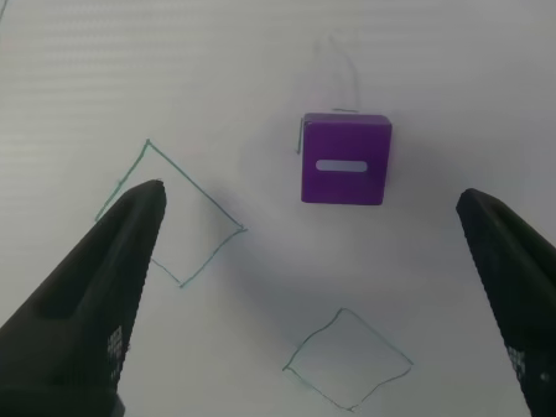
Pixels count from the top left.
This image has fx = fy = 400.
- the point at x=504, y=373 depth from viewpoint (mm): 192
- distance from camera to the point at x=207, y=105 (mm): 150
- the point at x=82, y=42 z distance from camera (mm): 144
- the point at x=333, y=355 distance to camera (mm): 195
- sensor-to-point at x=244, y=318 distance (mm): 190
